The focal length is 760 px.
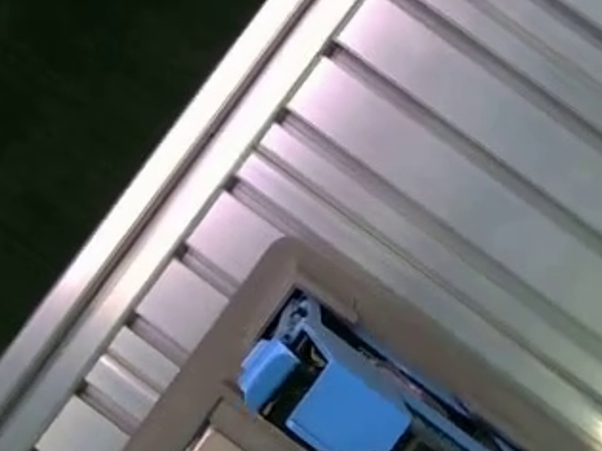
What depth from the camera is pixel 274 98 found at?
0.355 m

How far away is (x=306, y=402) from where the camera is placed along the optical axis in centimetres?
20.1

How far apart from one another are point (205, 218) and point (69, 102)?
87.8 cm

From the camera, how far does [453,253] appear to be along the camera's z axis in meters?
0.357

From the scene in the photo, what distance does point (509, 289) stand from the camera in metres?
0.358

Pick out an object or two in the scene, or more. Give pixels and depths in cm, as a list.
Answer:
- disk (331, 404): 20.1 cm

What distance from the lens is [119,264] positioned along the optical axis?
36.1cm

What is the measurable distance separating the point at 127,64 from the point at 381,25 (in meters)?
0.869

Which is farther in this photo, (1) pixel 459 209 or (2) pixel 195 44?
(2) pixel 195 44

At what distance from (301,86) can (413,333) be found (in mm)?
127

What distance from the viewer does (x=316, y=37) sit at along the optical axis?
13.98 inches

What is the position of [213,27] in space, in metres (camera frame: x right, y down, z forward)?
(-0.135, -0.305, 1.145)

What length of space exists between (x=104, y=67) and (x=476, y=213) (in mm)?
919

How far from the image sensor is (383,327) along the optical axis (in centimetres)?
35.2

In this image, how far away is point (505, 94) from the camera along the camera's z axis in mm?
354

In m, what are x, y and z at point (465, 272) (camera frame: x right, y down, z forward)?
(0.077, 0.021, 0.357)

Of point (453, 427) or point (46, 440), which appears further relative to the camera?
point (46, 440)

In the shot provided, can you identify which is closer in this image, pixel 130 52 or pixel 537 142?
pixel 537 142
